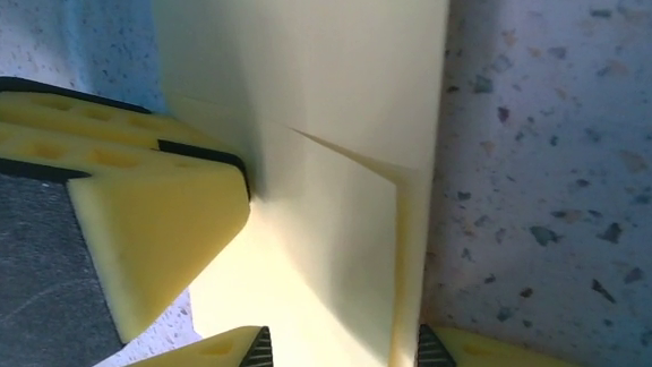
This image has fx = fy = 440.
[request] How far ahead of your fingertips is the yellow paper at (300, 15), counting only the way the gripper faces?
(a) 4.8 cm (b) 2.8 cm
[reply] b
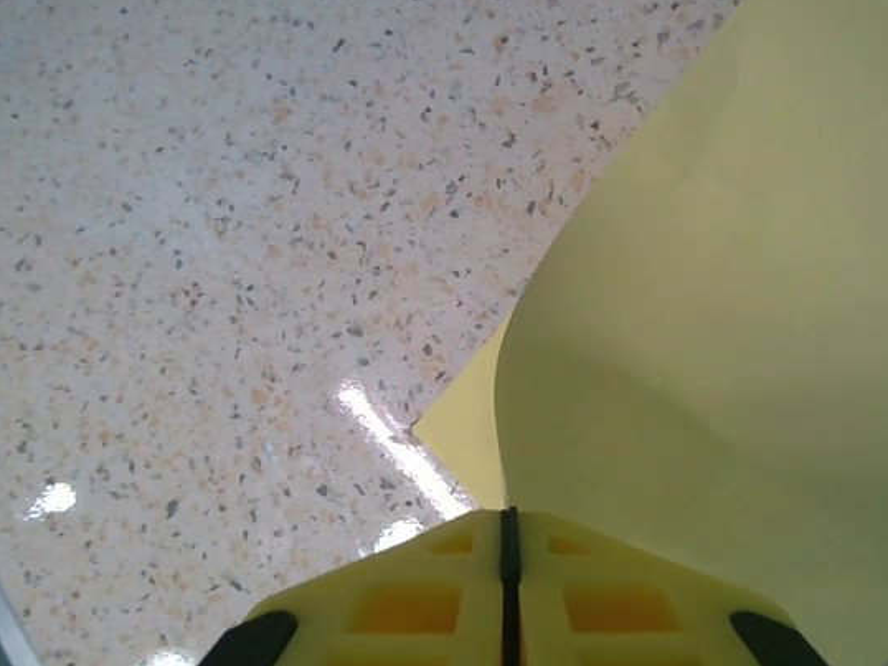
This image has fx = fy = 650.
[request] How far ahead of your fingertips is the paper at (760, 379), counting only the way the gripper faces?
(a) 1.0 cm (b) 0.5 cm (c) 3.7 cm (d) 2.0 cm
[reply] c
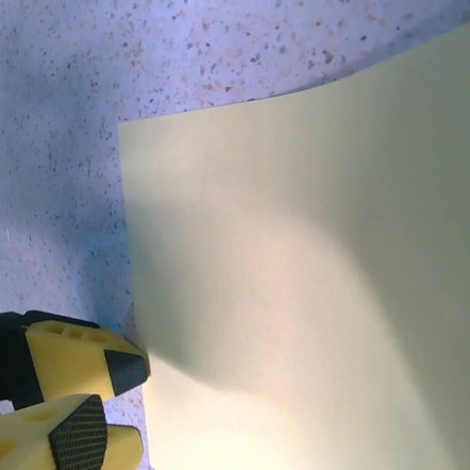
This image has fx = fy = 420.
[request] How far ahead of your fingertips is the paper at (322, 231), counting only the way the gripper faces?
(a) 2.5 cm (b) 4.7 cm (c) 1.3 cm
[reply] b
